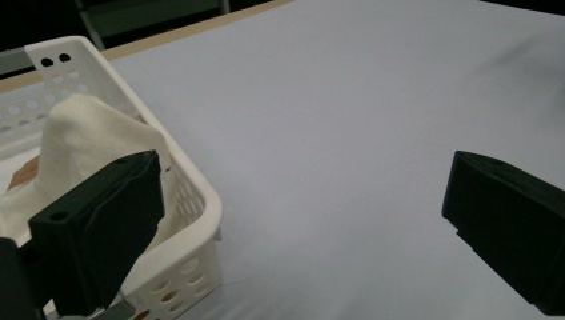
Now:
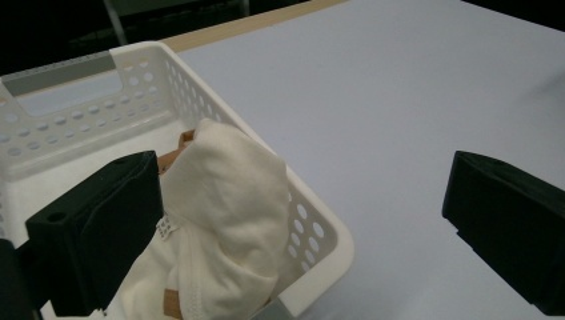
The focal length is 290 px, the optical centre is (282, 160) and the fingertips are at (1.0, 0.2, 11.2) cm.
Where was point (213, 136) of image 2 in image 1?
[68, 105]
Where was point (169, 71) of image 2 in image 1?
[93, 67]
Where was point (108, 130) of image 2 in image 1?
[35, 131]
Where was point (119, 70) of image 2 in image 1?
[37, 66]
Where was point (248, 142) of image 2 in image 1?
[105, 109]
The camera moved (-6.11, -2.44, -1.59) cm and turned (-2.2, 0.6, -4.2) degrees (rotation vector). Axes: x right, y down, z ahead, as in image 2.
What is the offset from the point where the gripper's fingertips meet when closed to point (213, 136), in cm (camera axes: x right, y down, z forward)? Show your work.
Match in image 1: (68, 105)
Lens distortion: small
With the camera's turn undone = (68, 105) rotated by (2.2, -0.6, 4.2) degrees = (66, 77)
Shift in x = 66 - 213 = -147 px
Pixels from centre = 66 - 282 = -216 px
Depth = (focal length * move right - pixels from centre * move ahead) / shift = (290 * (-6.11) - (-216) * (-1.59)) / (-147) = (-1771.9 - 343.44) / (-147) = -2115.34 / (-147) = 14.4 cm
Right of the camera = (x - centre x) * depth / focal length = (213 - 282) * 14.4 / 290 = -3.4 cm
Down from the camera = (y - centre y) * depth / focal length = (136 - 160) * 14.4 / 290 = -1.2 cm
From the fingertips = (right, down, depth) - fingertips = (-3.4, -1.2, 14.4) - (1.0, 0.2, 11.2) = (-4.4, -1.4, 3.2) cm
If I closed now, would that point be between the fingertips? no
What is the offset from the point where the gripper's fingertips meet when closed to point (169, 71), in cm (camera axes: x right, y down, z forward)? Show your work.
Match in image 1: (93, 67)
Lens distortion: small
With the camera's turn undone = (93, 67) rotated by (2.2, -0.6, 4.2) degrees = (94, 40)
Shift in x = 94 - 169 = -75 px
Pixels from centre = 94 - 282 = -188 px
Depth = (focal length * move right - pixels from centre * move ahead) / shift = (290 * (-6.11) - (-188) * (-1.59)) / (-75) = (-1771.9 - 298.92) / (-75) = -2070.82 / (-75) = 27.6 cm
Right of the camera = (x - centre x) * depth / focal length = (169 - 282) * 27.6 / 290 = -10.8 cm
Down from the camera = (y - centre y) * depth / focal length = (71 - 160) * 27.6 / 290 = -8.5 cm
From the fingertips = (right, down, depth) - fingertips = (-10.8, -8.5, 27.6) - (1.0, 0.2, 11.2) = (-11.8, -8.7, 16.4) cm
If I closed now, would that point be between the fingertips? no
